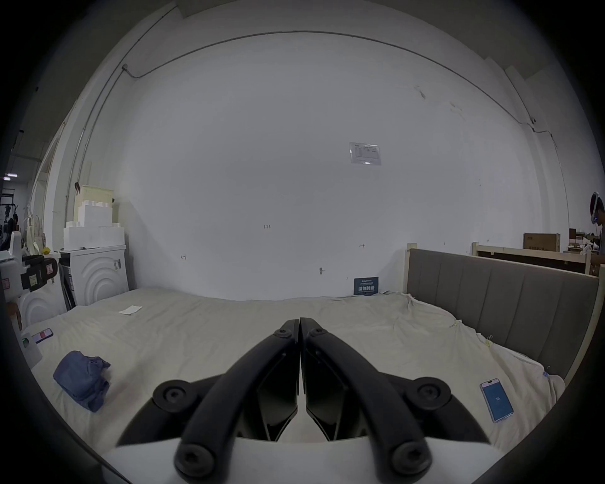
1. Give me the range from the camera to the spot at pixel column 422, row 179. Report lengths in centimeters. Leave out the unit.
110.4
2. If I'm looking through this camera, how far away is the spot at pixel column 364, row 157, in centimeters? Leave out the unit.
109.5
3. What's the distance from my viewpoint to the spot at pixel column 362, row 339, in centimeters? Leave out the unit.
58.8
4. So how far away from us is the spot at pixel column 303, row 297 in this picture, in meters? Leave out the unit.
1.084
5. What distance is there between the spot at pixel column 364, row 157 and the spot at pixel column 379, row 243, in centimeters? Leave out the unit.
60.1
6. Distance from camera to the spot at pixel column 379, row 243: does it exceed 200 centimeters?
Nope
